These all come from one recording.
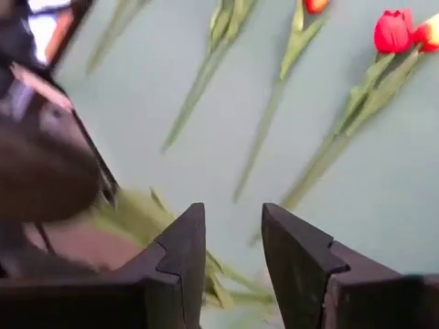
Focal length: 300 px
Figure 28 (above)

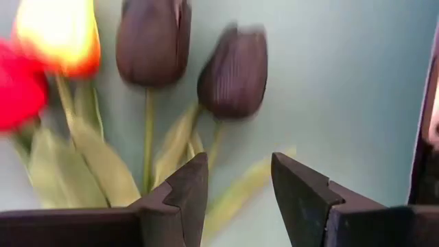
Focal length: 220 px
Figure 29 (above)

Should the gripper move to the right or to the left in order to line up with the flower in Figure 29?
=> Left
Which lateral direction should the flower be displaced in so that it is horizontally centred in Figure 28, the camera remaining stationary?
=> Left
